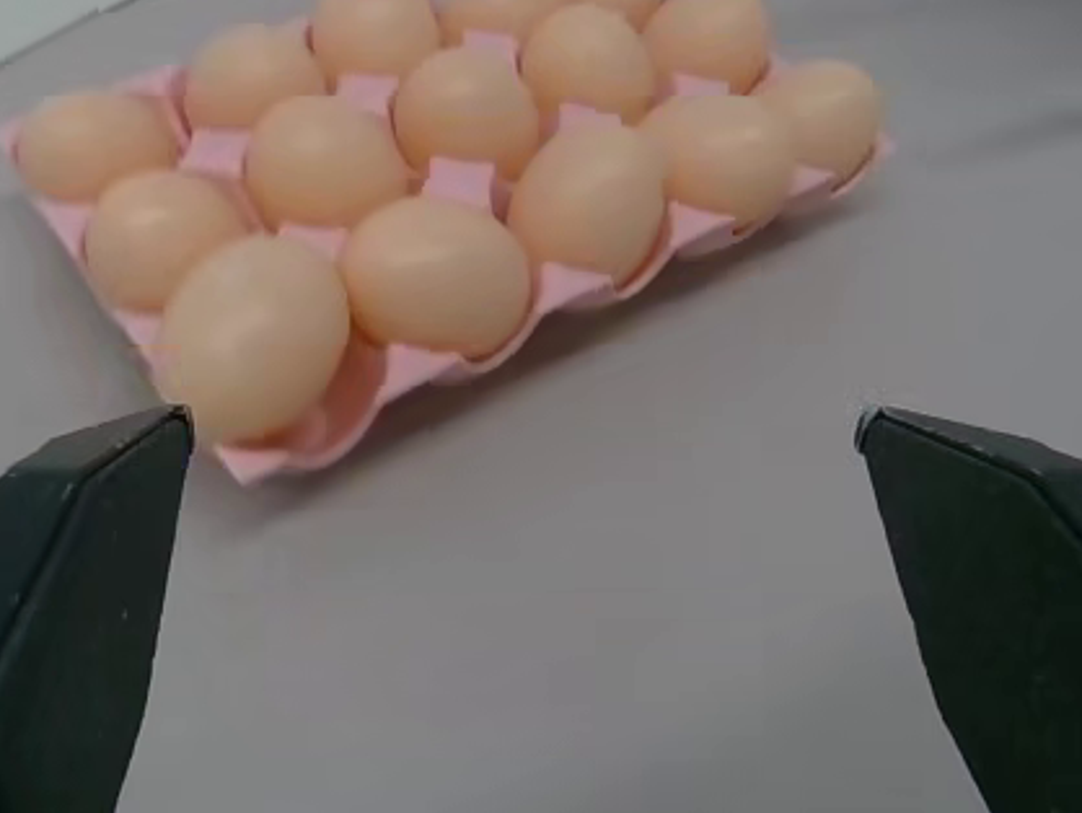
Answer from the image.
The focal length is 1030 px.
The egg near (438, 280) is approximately 4 cm in width.
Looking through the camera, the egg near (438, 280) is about 23 cm away.
